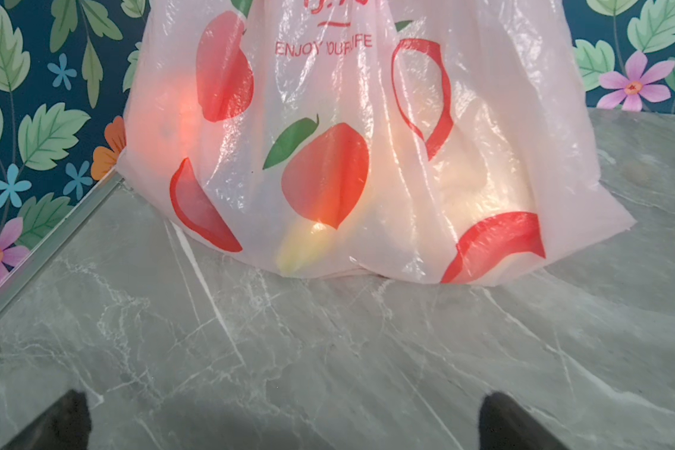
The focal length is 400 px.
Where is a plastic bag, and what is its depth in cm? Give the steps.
Pixel: (358, 126)
Endpoints: (141, 56), (572, 56)
Apparent size = 572 − 141 = 431 px
Real size ≈ 21.7 cm
Distance = focal length × real size / apparent size = 400 × 21.7 / 431 = 20.1 cm
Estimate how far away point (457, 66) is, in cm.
19.9
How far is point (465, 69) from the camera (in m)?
0.197
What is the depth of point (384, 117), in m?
0.200
